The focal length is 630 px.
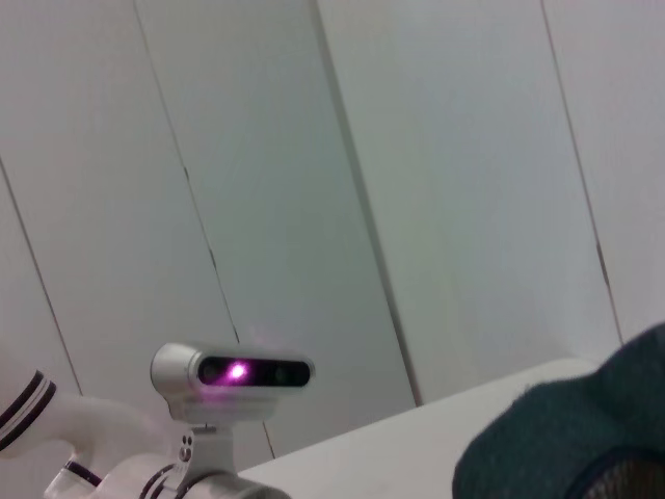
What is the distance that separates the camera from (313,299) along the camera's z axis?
1.32 m

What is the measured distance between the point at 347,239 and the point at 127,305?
1.542 feet

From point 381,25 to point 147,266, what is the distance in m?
0.67

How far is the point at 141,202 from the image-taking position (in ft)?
4.19

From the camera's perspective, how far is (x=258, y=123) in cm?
128.6

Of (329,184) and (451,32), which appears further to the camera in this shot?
(329,184)

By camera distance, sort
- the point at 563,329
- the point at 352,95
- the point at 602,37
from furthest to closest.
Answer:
the point at 352,95 > the point at 563,329 > the point at 602,37

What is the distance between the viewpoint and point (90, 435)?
0.42m

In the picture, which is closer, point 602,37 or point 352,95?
point 602,37

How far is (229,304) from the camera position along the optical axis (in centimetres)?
130.4

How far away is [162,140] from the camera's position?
1.27m

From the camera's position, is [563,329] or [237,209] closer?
[563,329]

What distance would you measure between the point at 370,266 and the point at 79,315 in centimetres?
60.1

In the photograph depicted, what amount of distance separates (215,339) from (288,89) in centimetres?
53.4

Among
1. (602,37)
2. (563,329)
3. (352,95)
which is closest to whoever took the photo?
(602,37)

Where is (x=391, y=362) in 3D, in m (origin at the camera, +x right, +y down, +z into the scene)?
(0.109, 0.235, 1.339)

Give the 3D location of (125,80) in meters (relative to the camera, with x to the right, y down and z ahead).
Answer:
(-0.424, -0.339, 1.254)

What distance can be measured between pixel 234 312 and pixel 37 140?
511mm

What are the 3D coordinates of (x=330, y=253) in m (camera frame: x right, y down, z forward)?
(-0.019, 0.003, 1.318)

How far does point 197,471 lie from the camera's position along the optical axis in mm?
335

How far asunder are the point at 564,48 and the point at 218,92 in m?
0.83

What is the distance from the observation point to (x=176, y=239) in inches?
50.70

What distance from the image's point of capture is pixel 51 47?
48.53 inches
